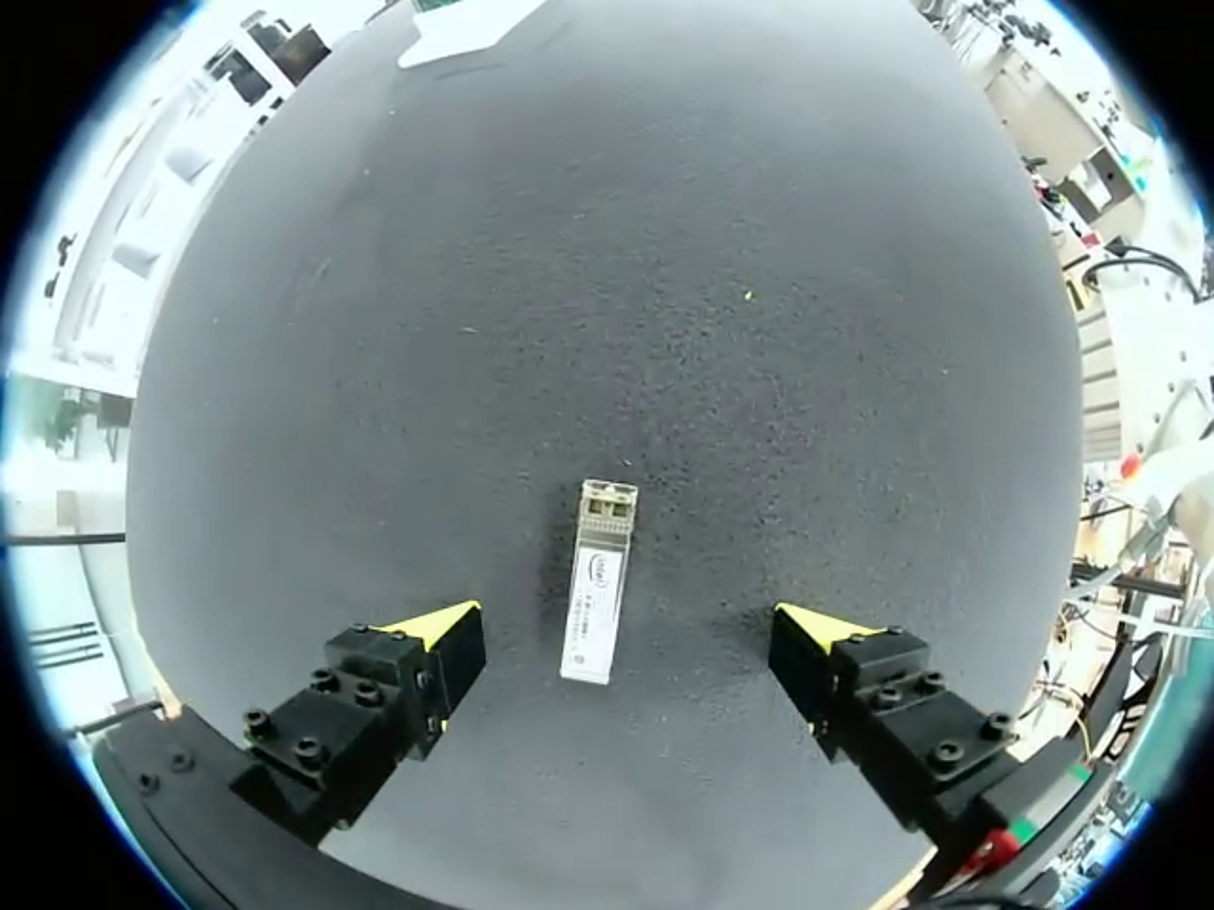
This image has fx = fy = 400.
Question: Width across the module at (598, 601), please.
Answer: A gripper closing on the module at (598, 601) needs an opening of about 14 mm.

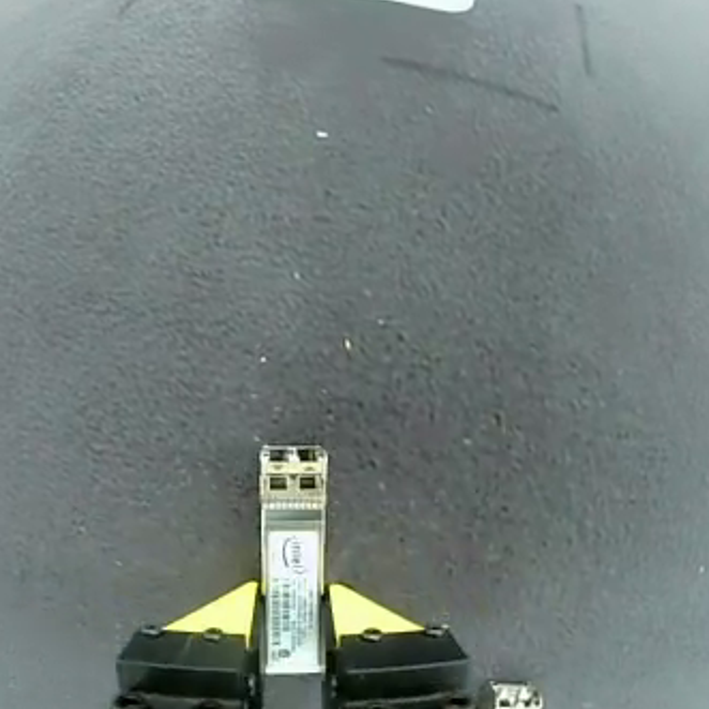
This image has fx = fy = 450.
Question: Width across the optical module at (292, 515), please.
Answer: A gripper closing on the optical module at (292, 515) needs an opening of about 15 mm.

